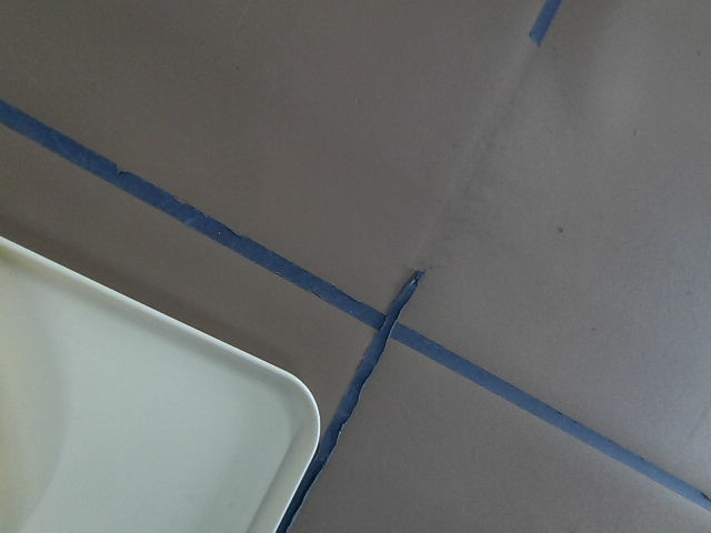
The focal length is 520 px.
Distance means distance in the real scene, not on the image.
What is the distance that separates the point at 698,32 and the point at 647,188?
12.7 centimetres

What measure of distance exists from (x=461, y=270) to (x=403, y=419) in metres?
0.097

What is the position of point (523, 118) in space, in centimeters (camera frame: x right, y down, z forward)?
(10.8, -9.7, 33.2)

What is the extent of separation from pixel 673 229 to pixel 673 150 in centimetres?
5.7

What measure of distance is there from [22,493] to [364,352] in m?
0.184

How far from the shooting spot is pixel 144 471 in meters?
0.263

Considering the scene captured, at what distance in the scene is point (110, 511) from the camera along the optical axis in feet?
0.847

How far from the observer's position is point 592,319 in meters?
0.352

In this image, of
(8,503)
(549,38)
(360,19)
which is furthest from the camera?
(549,38)

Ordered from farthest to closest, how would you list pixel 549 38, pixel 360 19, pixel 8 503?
1. pixel 549 38
2. pixel 360 19
3. pixel 8 503

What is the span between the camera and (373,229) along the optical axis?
0.302 metres

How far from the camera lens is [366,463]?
0.303 m

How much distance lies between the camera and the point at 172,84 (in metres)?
0.267

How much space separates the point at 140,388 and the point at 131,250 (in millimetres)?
70

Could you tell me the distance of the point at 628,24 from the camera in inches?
14.06

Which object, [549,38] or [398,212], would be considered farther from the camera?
[549,38]

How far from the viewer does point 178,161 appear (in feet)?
0.879

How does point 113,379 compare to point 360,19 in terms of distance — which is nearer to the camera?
point 113,379

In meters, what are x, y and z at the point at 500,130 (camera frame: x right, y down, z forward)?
(0.091, -0.088, 0.327)

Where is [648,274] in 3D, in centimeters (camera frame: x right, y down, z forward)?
(20.7, 0.4, 36.6)

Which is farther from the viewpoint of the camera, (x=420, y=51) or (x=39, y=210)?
(x=420, y=51)

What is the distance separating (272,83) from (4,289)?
168 mm

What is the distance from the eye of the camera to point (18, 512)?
0.806 ft
